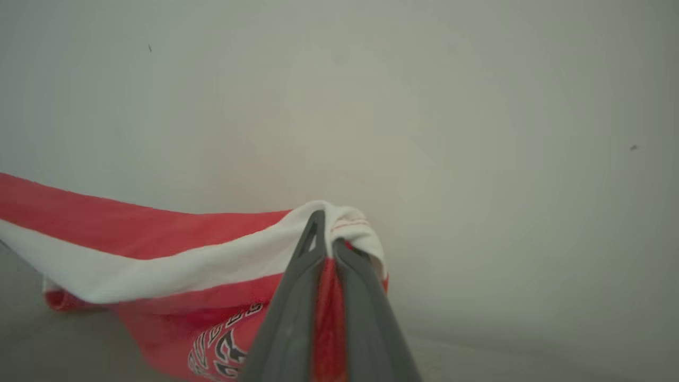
What's the spatial distance between the surface at 285,97 and the surface at 446,124? Tell me briefly.
=> Roughly 19.5 cm in a straight line.
What's the distance to the surface at 446,124 from the camera position? Tell me briefly.
=> Somewhere near 29.2 cm.
Please identify which of the surface at 472,27 and the surface at 593,274 is nearest the camera. Answer in a sentence.
=> The surface at 472,27 is the nearer one.
What depth does the camera see the surface at 154,168 at? Tell me briefly.
=> Approximately 40.1 cm.
